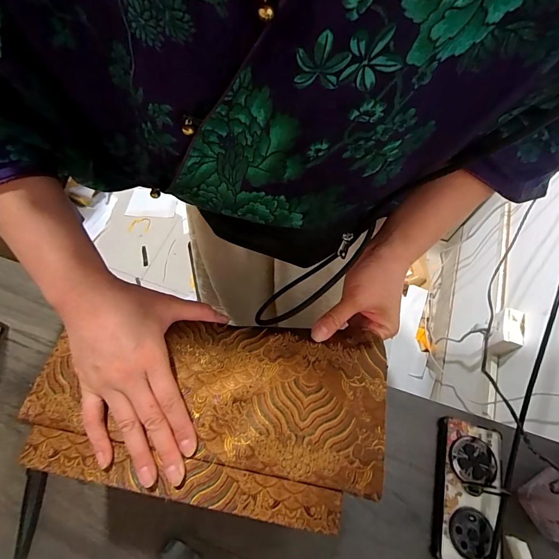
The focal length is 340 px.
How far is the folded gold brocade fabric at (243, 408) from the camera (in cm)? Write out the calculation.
Opposite edges: (18, 417), (386, 434)
True size ~ 33.1 cm
Size in the image = sqrt((386 - 18)**2 + (434 - 417)**2) = 368 px
Distance from the camera = focal length * true size / size in the image = 340 * 33.1 / 368 = 30.6 cm
